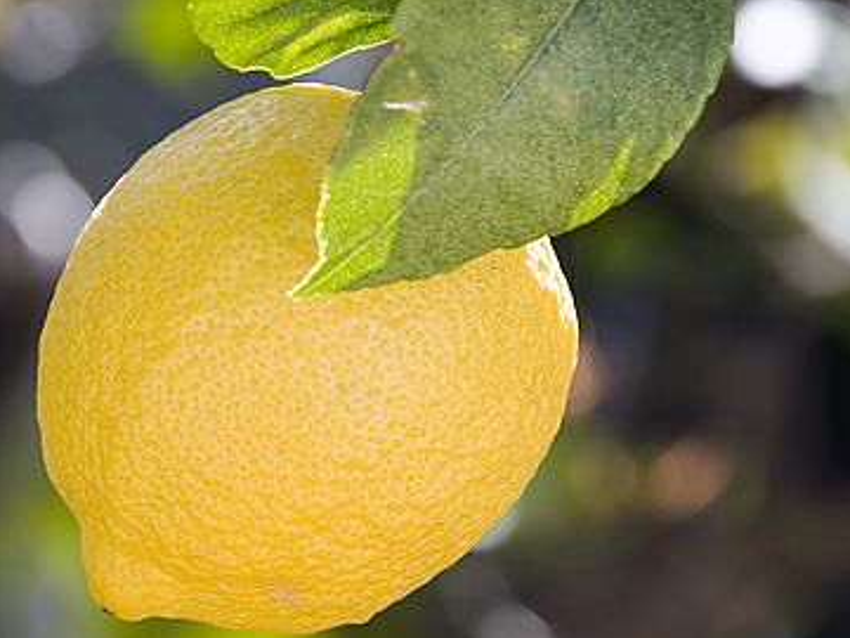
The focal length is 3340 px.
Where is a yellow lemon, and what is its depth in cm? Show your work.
Position in the image: (284, 388)
Endpoints: (57, 294), (520, 487)
Size in the image = sqrt((520 - 57)^2 + (487 - 294)^2) = 502 px
Real size ≈ 6.4 cm
Depth = focal length * real size / size in the image = 3340 * 6.4 / 502 = 42.6 cm
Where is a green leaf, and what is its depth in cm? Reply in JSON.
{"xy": [534, 60], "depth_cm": 37.5}
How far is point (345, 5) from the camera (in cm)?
41.4
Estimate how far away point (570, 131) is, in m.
0.375
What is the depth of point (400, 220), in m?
0.372
